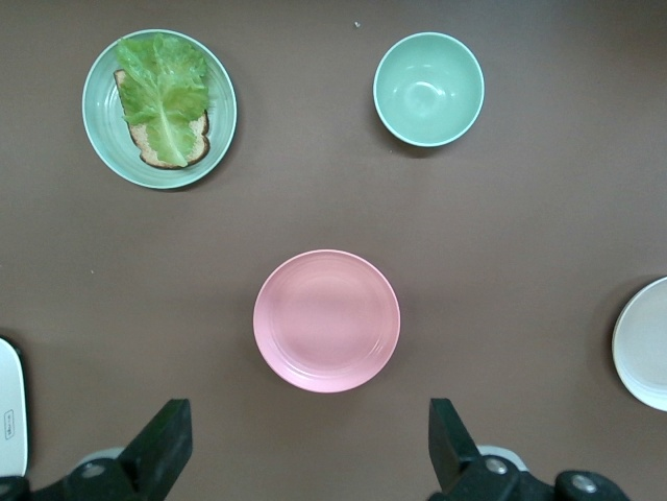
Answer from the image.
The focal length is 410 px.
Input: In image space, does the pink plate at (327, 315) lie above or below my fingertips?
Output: above
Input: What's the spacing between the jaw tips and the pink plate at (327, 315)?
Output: 40.1 cm
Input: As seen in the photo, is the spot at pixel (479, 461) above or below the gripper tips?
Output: below
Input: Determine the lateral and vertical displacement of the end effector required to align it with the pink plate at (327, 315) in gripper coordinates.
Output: 0.3 cm to the left, 5.7 cm down
